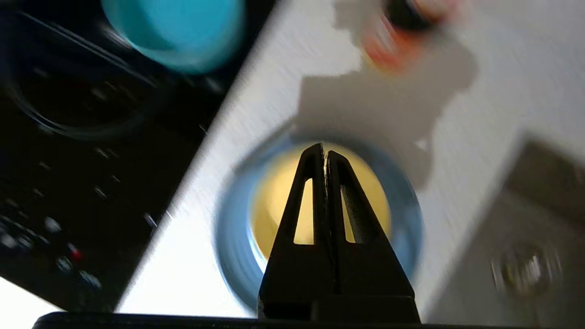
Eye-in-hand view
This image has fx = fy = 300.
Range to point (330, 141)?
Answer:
305 mm
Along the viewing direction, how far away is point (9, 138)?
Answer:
298 mm
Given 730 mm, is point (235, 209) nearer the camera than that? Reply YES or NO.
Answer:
YES
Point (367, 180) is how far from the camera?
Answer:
266 mm
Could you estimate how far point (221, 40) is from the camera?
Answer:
284 mm
